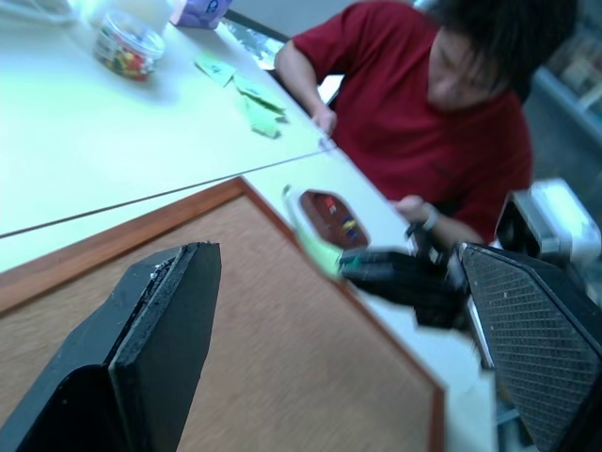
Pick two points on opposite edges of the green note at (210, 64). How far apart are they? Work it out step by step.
True size ≈ 5.1 cm
Edge pixels: (199, 55), (230, 79)
Size in pixels = √((230 - 199)² + (79 - 55)²) = 39 px
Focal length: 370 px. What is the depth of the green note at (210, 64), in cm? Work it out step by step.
Distance from the camera = focal length · true size / size in pixels = 370 · 5.1 / 39 = 48.4 cm
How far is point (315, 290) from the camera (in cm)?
33.7
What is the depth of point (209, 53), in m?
0.543
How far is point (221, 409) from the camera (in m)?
0.206
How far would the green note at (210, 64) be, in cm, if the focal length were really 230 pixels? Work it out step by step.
Distance from the camera = focal length · true size / size in pixels = 230 · 5.1 / 39 = 30.1 cm
